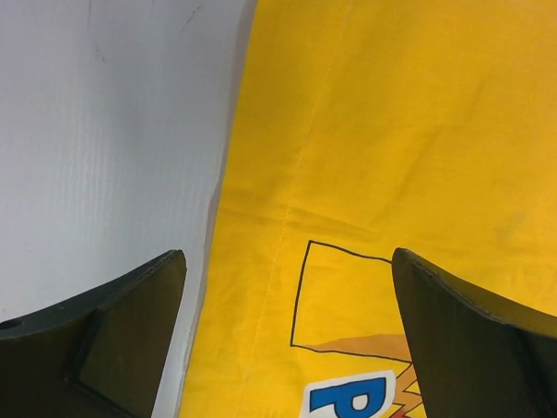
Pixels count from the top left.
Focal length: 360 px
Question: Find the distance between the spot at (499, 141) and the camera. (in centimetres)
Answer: 21.9

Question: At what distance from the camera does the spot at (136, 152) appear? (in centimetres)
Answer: 19.4

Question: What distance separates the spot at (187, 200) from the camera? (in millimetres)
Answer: 208

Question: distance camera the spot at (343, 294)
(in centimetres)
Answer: 24.9

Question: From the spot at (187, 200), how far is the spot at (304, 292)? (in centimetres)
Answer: 10.0

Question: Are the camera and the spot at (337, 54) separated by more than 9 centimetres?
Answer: Yes.

